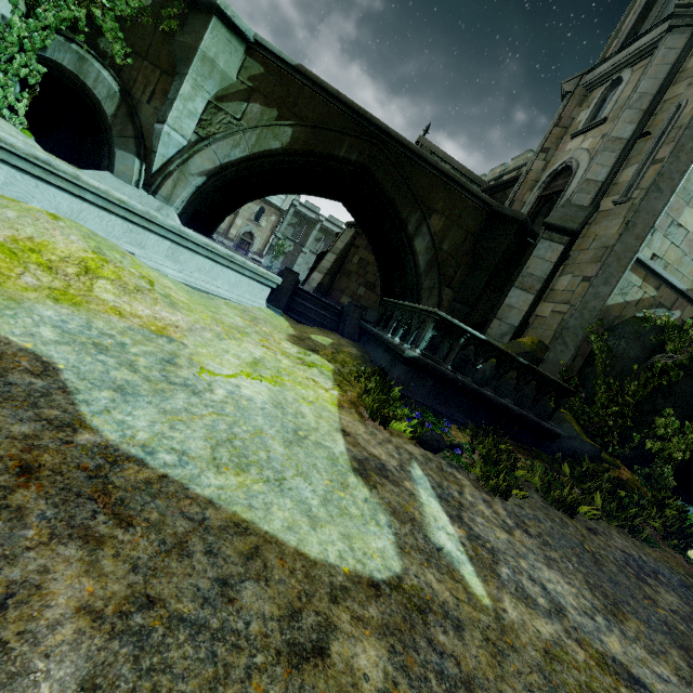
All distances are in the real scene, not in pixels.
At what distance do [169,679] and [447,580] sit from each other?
2.18m

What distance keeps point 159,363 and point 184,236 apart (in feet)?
12.9

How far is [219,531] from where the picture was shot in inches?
79.0

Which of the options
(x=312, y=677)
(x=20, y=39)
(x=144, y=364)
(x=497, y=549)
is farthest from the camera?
(x=20, y=39)

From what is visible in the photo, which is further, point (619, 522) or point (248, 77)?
point (248, 77)

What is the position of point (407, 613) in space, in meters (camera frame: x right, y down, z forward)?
(0.39, 1.70, 2.21)

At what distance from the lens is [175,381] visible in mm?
3281

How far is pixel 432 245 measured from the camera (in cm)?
1025

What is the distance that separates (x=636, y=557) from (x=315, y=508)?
215 inches

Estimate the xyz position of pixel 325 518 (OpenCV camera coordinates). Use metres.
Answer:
(-0.16, 1.30, 2.63)

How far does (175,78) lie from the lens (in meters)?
8.48

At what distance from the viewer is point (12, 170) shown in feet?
15.0

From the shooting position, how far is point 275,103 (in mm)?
8969

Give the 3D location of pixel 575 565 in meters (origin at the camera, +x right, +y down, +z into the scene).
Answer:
(2.68, 2.56, 4.05)

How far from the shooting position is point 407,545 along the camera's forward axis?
9.50 feet

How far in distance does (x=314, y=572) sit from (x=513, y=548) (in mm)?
2756

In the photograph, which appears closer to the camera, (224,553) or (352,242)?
(224,553)

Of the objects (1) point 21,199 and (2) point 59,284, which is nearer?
(2) point 59,284

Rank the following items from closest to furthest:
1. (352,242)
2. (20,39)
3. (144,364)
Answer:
(144,364), (20,39), (352,242)

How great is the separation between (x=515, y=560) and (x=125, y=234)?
7.23m

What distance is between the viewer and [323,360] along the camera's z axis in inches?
265

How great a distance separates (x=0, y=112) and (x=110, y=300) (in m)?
7.68

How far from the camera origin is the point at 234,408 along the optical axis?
3.40 meters
